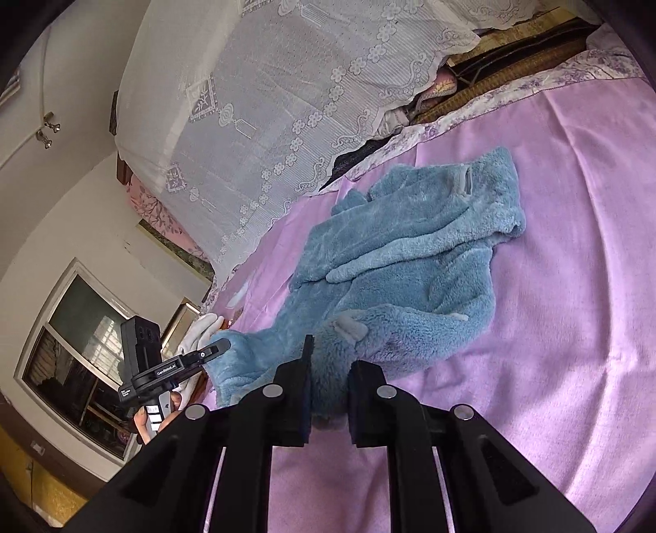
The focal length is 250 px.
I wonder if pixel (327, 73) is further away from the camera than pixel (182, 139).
No

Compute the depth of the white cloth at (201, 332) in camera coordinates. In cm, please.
Approx. 53.9 cm

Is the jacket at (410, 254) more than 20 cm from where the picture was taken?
Yes

